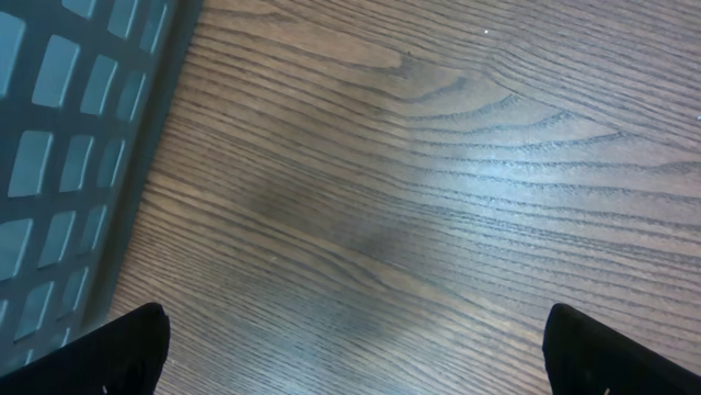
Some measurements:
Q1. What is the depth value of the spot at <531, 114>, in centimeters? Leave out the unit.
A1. 20.9

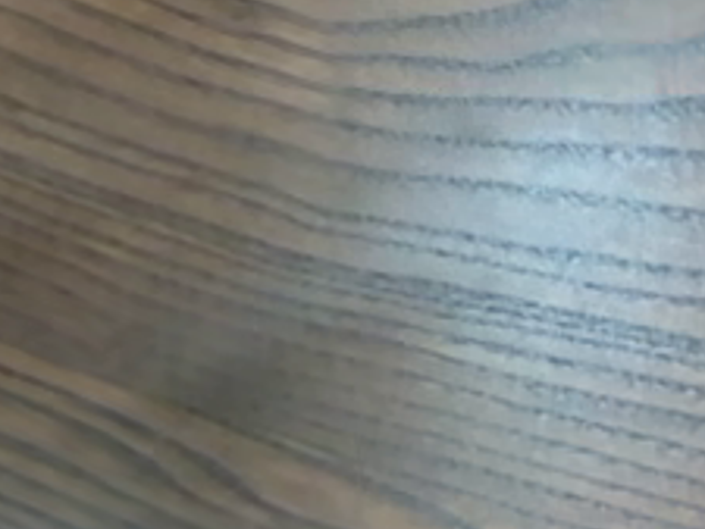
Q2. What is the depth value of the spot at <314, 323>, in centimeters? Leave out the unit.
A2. 22.1

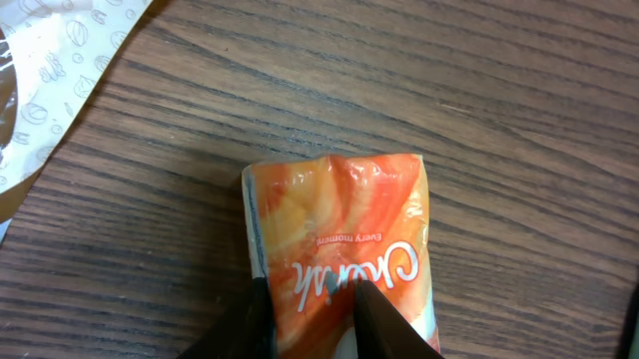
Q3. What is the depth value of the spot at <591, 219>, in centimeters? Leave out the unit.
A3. 13.7

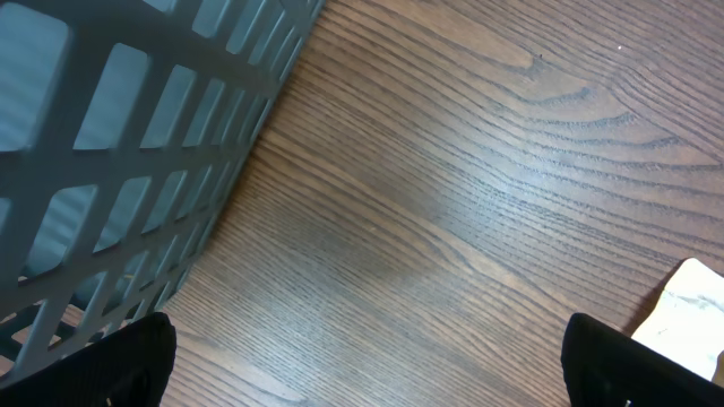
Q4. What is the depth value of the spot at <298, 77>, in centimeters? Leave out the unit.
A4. 24.4

